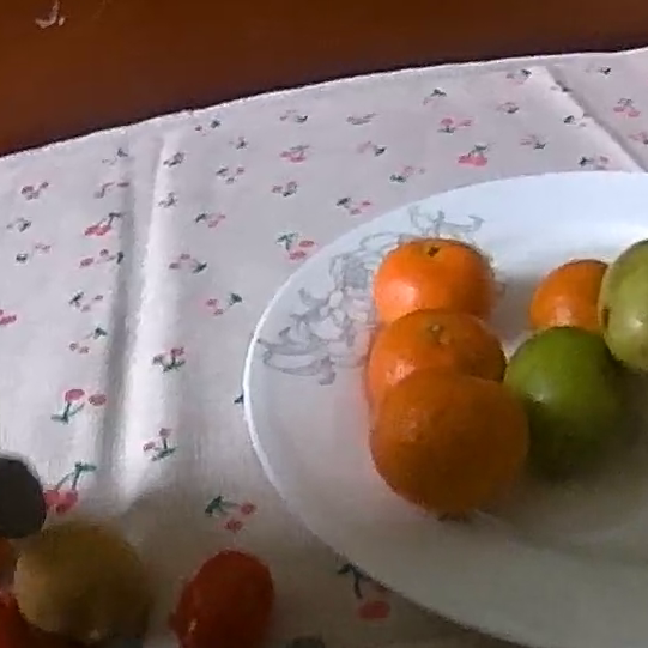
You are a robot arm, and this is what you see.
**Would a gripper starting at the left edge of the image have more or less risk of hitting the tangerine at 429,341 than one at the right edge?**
less

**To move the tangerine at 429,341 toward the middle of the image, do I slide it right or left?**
left

